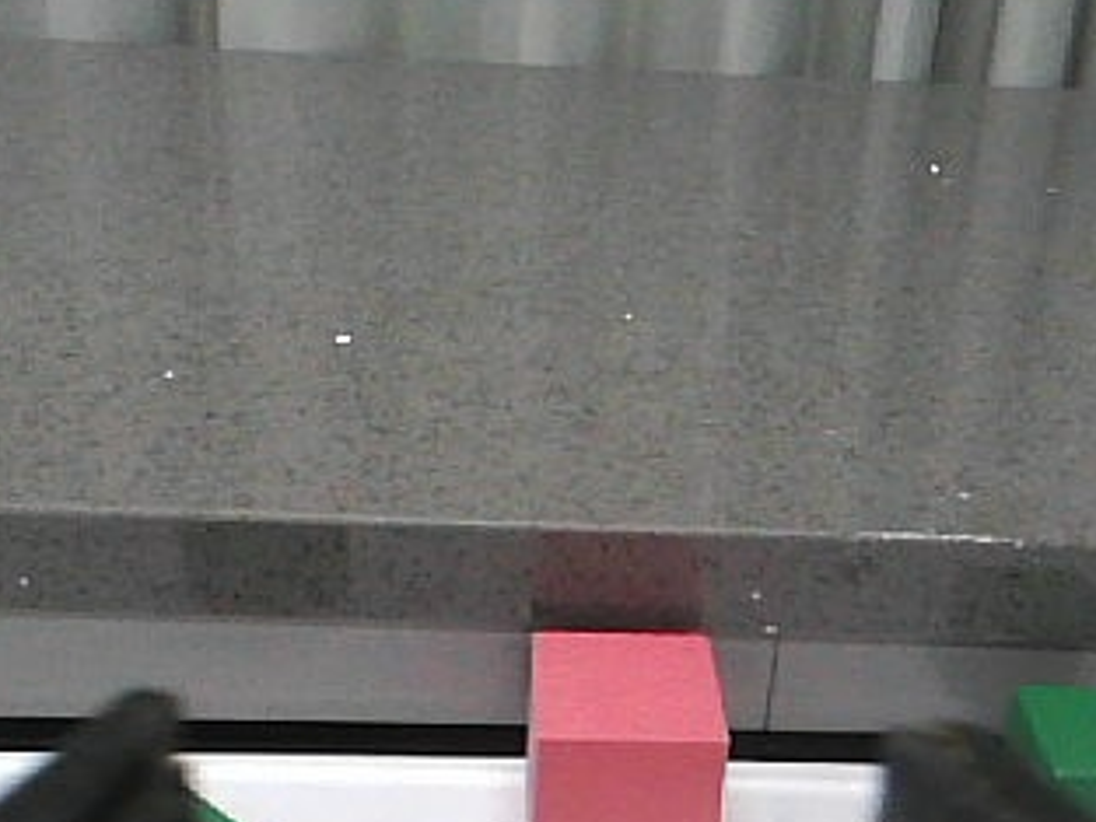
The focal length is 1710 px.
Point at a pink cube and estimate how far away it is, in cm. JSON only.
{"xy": [628, 711], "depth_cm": 53.2}
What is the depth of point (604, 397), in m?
0.662
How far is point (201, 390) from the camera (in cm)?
64.7
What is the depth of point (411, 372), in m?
0.673
